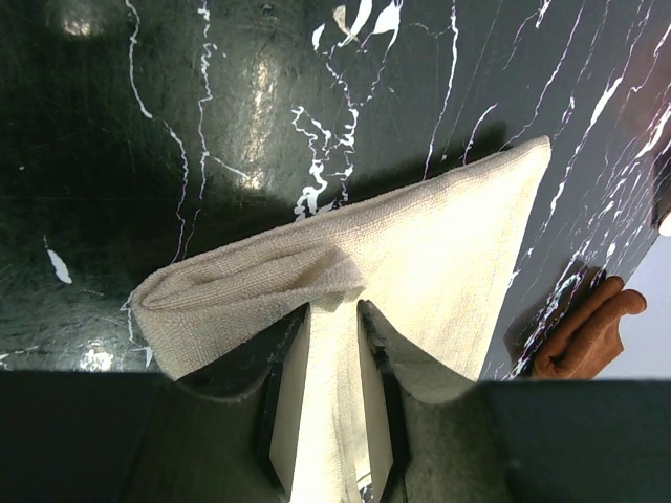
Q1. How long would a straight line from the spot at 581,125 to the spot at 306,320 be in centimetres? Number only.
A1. 19.4

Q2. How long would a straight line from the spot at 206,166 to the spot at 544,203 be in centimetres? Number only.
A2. 21.6

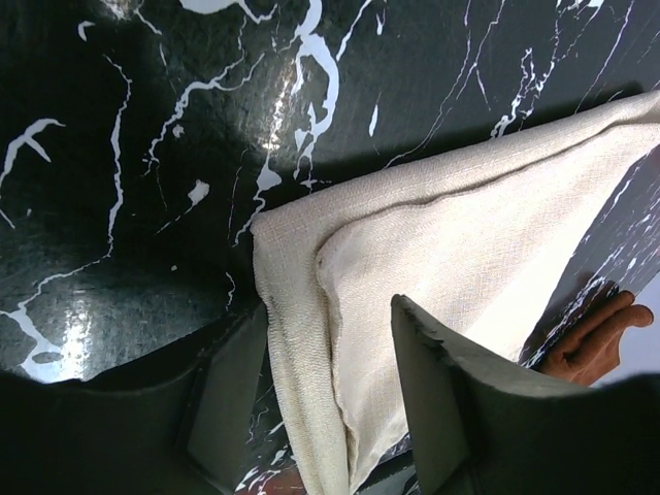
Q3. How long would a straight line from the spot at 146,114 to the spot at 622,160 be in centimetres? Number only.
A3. 24.3

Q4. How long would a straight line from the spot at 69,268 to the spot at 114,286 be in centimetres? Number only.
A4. 1.3

